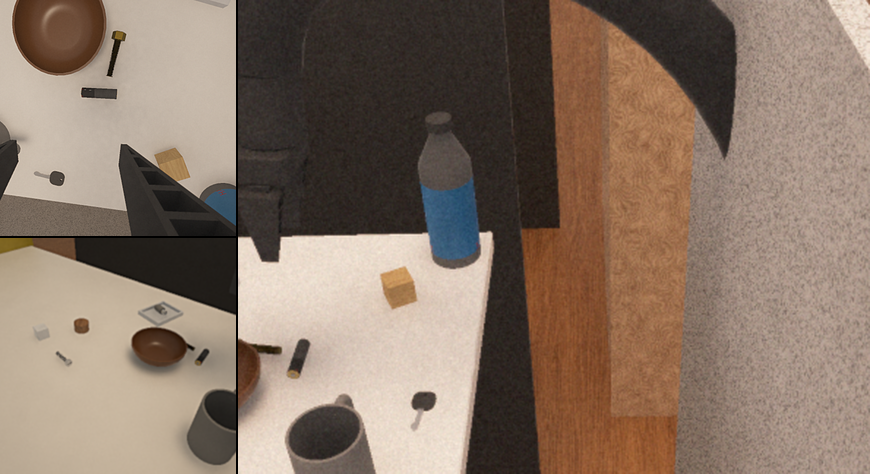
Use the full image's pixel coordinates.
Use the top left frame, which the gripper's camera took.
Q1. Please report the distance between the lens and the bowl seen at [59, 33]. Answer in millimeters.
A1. 255mm.

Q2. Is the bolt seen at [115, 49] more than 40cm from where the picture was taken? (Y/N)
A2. N.

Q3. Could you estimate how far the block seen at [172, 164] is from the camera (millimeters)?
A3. 276mm.

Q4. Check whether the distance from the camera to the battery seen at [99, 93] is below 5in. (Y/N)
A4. N.

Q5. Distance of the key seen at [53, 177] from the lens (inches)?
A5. 12.1in.

